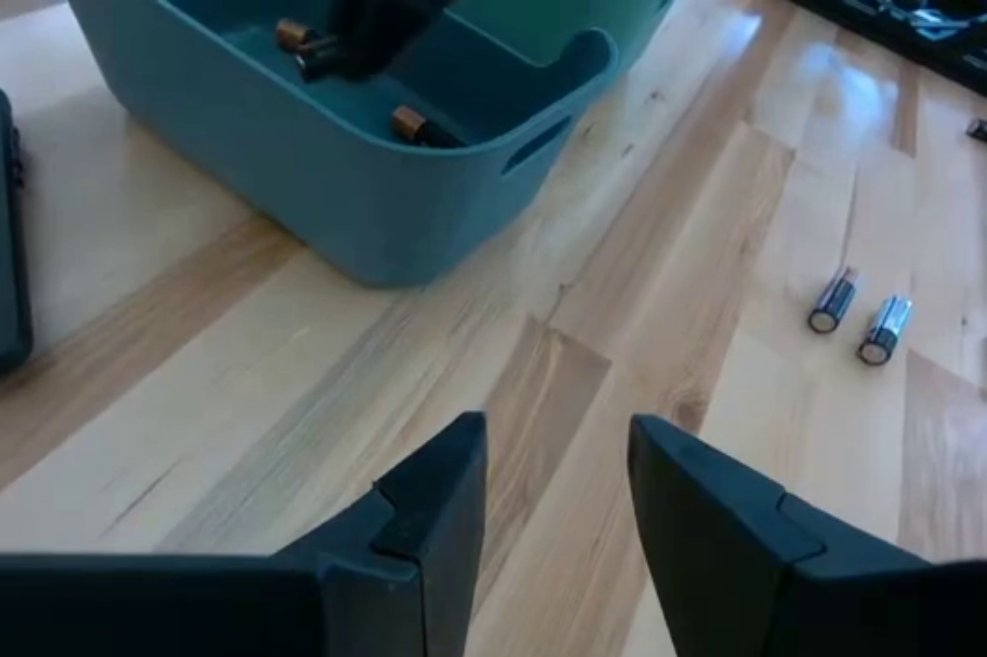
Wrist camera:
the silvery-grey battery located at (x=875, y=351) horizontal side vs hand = right
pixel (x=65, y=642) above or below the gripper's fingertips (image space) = below
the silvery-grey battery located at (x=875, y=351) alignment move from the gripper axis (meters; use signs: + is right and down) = (0.167, 0.047)
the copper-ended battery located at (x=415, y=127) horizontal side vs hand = left
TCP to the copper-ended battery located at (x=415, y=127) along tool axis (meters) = 0.218
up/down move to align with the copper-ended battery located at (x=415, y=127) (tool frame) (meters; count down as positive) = -0.053
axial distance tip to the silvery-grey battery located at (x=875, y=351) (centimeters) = 17.4
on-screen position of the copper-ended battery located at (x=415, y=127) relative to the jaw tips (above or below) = above
